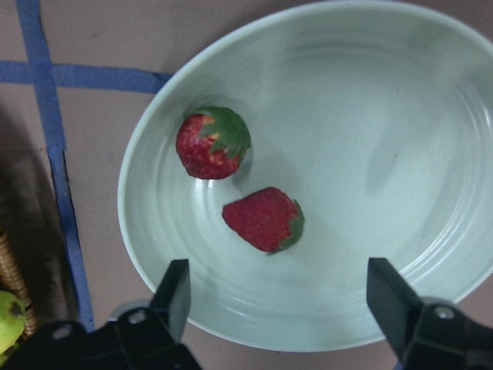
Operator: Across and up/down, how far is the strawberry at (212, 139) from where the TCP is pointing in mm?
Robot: 27 mm to the left / 58 mm up
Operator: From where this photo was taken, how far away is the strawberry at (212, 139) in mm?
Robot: 145 mm
